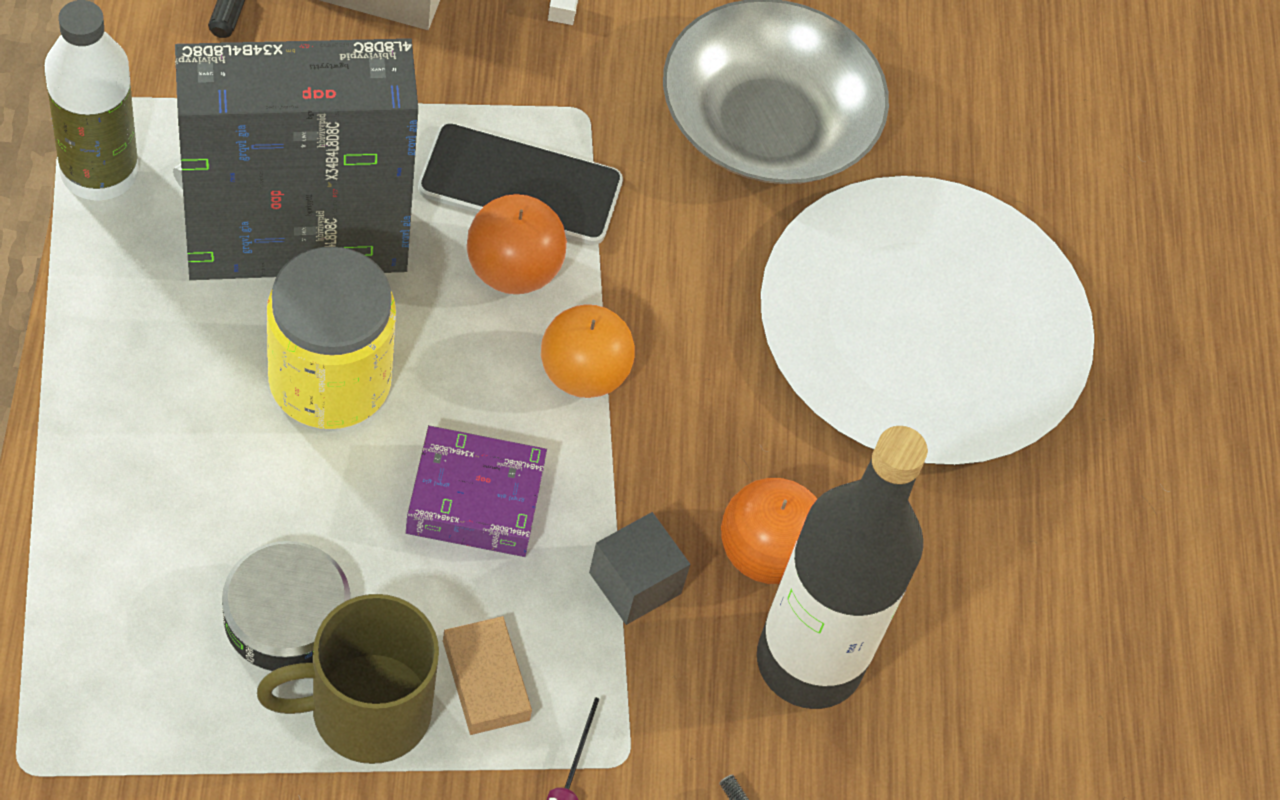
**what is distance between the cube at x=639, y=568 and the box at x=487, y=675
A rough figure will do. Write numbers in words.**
Thirteen centimetres

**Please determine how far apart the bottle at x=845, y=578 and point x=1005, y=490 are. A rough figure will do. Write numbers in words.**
Thirty-one centimetres

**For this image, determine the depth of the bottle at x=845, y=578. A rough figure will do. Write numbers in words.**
One hundred fifty-one centimetres

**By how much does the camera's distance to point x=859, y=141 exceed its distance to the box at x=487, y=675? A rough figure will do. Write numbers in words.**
Twenty-six centimetres

